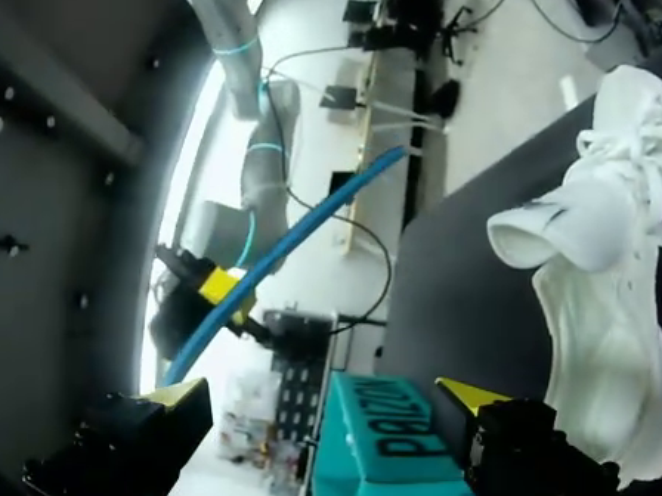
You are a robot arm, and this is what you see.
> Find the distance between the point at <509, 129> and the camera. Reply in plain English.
About 5.2 feet from the camera.
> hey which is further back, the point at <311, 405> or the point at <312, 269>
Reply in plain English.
The point at <312, 269> lies farther out.
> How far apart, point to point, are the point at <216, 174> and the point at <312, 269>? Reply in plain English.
I'd say 4.8 feet.
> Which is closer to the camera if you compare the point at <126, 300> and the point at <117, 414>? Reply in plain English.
I'd say the point at <117, 414>.
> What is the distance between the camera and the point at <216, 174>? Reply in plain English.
Approximately 10.5 feet.
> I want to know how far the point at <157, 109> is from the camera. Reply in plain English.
It's about 9.8 feet away.
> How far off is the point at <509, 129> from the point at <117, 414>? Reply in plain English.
About 6.8 feet apart.
